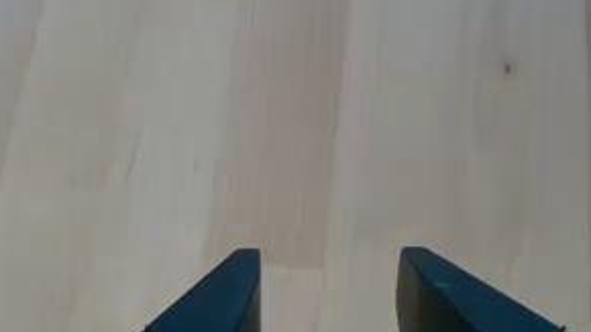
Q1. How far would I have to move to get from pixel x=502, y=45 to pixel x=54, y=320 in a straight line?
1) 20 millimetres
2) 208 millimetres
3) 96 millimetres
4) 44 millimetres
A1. 2

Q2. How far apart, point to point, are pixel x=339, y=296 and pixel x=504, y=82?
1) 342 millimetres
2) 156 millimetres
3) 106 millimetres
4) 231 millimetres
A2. 3

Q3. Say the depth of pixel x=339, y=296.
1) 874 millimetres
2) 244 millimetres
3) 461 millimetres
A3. 2

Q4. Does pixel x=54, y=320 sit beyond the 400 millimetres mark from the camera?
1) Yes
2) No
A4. 2

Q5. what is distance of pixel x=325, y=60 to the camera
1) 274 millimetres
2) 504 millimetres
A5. 1

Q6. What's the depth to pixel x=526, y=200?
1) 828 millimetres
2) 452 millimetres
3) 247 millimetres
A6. 3

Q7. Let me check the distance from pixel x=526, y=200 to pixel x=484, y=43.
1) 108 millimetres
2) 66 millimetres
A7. 2

